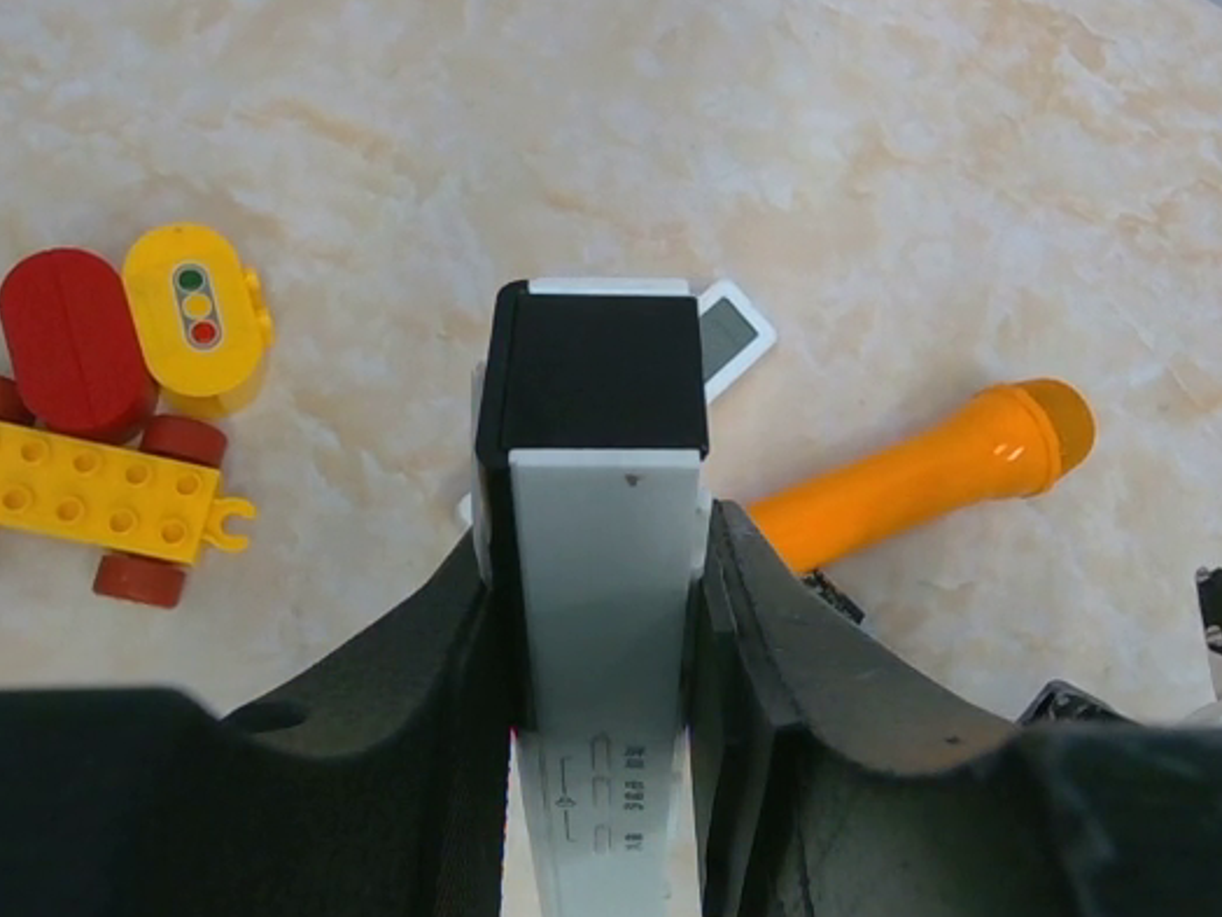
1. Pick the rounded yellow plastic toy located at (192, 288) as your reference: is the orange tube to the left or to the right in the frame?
right
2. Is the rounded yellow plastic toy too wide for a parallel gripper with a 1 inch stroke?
Yep
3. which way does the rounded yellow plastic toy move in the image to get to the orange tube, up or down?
down
